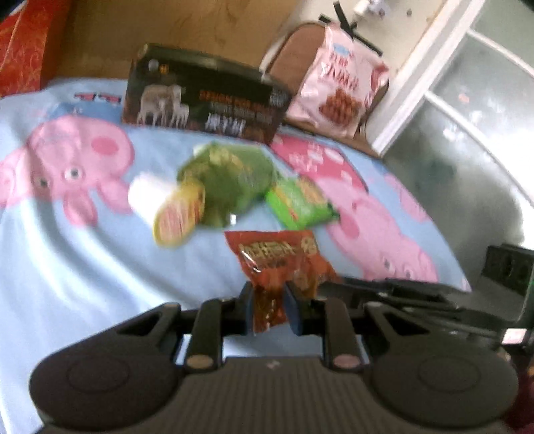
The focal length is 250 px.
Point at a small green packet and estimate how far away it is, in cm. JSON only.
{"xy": [300, 203], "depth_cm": 22.4}
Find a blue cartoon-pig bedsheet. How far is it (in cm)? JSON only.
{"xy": [73, 260], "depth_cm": 11.0}
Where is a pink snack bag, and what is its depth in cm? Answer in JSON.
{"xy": [340, 86], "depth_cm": 42.5}
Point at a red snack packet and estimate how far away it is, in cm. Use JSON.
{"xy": [280, 264], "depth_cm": 15.5}
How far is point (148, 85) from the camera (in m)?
0.20
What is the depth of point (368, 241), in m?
0.27
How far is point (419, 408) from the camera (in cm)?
3.7
